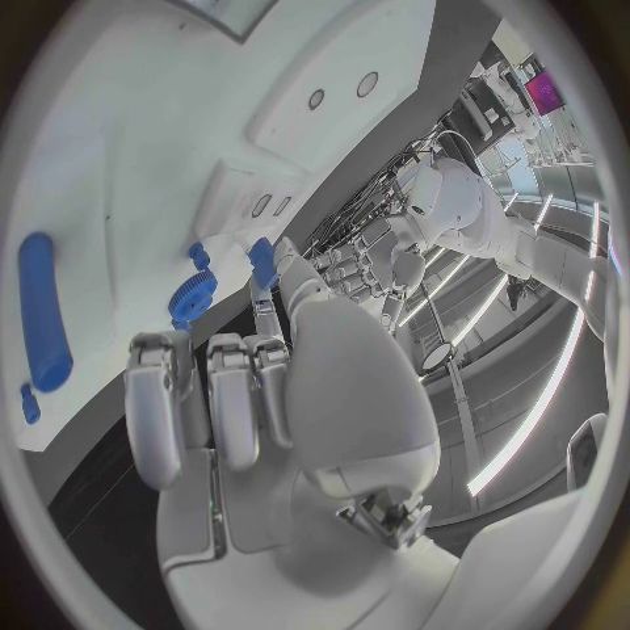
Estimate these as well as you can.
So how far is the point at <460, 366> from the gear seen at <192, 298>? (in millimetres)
3817 mm.
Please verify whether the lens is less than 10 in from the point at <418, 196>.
Yes.
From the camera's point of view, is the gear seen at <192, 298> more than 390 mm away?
No.
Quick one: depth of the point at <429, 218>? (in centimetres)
18.2 cm.
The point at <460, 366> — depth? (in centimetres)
251.6 cm.
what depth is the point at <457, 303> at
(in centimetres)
341.9 cm.
